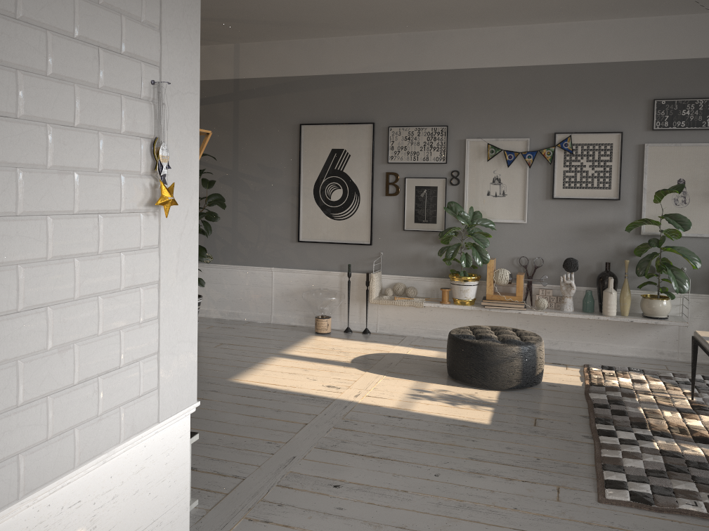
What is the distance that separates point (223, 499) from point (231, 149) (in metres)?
4.53

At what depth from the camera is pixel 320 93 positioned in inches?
249

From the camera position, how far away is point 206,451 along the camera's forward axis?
3.39 metres

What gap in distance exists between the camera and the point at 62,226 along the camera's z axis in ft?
5.47

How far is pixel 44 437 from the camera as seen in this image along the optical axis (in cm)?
167

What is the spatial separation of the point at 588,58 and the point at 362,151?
2270mm

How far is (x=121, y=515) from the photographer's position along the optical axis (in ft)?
6.69

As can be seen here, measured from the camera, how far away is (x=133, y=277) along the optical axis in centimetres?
196

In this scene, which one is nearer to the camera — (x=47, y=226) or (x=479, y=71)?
(x=47, y=226)

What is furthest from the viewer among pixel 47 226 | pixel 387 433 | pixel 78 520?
pixel 387 433

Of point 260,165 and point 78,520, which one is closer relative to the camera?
point 78,520

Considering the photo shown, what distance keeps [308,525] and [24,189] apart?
1818mm

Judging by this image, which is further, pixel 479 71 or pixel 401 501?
pixel 479 71

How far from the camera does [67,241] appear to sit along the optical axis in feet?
5.54

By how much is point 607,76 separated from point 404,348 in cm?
305

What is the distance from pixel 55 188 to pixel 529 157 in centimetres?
479

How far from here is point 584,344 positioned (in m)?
5.75

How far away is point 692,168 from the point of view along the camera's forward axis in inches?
209

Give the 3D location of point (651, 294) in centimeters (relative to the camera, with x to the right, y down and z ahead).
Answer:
(260, 25, 548)

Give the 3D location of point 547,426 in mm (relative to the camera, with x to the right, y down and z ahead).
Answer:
(1174, 980, 3869)

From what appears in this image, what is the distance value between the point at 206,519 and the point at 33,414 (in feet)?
4.26

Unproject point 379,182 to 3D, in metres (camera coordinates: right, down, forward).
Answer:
(0.25, -0.84, 6.22)

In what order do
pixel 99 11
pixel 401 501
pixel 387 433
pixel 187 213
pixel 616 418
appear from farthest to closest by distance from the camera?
1. pixel 616 418
2. pixel 387 433
3. pixel 401 501
4. pixel 187 213
5. pixel 99 11
